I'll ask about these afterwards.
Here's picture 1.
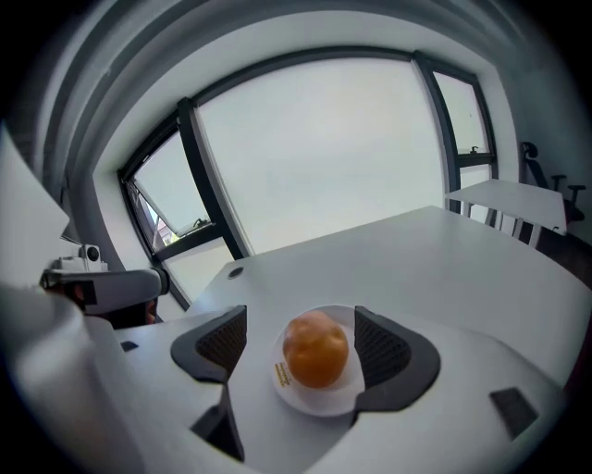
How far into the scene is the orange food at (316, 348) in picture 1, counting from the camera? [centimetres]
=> ~11.5 centimeters
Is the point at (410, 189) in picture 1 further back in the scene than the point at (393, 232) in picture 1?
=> yes
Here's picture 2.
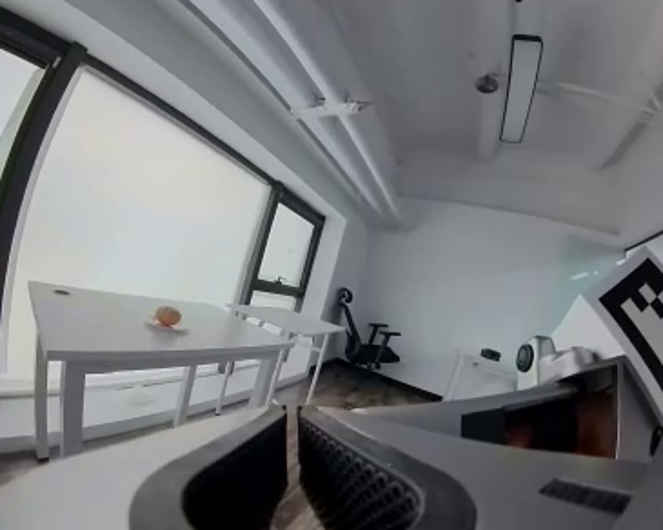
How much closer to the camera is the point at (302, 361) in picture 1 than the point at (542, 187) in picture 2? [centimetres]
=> 293.1 centimeters
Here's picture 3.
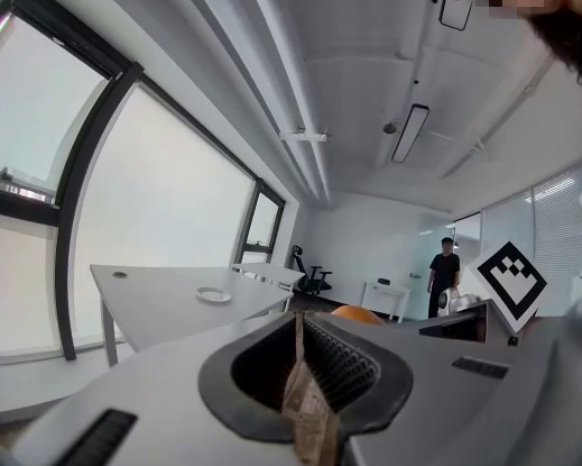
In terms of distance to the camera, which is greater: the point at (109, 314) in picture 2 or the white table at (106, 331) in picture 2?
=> the point at (109, 314) in picture 2
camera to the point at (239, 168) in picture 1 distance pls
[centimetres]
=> ~76.6 centimeters
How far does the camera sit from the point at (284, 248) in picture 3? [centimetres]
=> ~277.9 centimeters
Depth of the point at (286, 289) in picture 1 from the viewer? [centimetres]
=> ~30.1 centimeters
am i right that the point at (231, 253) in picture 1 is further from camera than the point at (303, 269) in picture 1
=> yes
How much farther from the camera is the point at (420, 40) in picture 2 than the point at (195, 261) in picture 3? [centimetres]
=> 52.0 centimeters
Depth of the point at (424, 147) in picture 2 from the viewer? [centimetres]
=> ~370.5 centimeters
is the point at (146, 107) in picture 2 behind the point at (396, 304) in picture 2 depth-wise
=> no
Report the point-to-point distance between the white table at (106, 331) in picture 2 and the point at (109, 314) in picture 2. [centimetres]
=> ~16.6 centimeters
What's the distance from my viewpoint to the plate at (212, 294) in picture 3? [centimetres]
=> ~68.9 centimeters
